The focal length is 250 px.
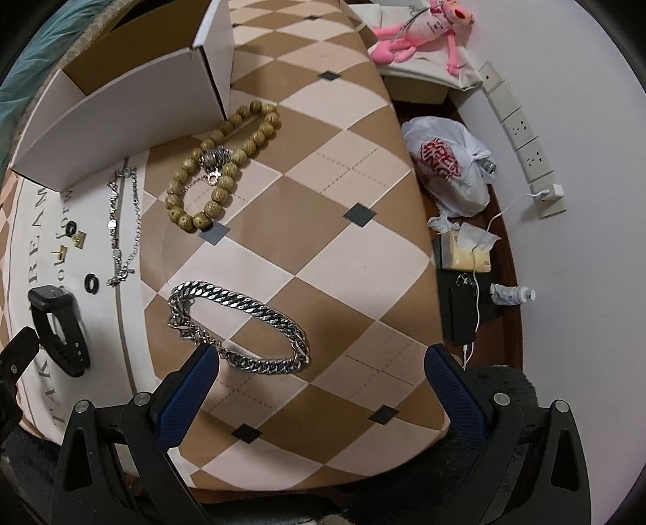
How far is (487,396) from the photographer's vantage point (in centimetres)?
6.4

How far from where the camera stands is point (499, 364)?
0.589 m

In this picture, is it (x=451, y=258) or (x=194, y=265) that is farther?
(x=451, y=258)

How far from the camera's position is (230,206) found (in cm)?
13.3

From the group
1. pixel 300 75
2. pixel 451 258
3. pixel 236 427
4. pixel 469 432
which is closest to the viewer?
pixel 469 432

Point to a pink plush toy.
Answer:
(420, 36)

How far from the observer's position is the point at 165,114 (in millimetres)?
105

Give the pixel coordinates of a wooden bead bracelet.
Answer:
(221,160)

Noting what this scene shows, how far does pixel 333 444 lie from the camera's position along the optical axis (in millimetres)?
126

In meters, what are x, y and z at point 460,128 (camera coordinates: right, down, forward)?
(0.363, -0.378, 0.485)

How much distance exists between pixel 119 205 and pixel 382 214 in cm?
17.7

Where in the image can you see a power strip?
[520,129]

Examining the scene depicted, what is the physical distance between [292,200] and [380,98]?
10.9cm

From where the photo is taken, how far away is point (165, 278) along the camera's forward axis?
0.414 ft

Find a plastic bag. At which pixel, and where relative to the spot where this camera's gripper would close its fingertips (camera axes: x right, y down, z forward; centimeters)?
(447, 160), offset (27.3, -28.2, 31.7)

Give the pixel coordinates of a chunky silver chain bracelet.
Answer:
(242, 322)

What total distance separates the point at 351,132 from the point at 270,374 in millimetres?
156

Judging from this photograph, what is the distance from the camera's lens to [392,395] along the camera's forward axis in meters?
0.132

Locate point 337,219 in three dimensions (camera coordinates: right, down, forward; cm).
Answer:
(1.0, -3.1, 13.7)

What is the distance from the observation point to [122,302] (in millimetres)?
122

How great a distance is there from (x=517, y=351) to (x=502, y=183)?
0.487m

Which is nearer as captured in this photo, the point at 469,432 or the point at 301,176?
the point at 469,432
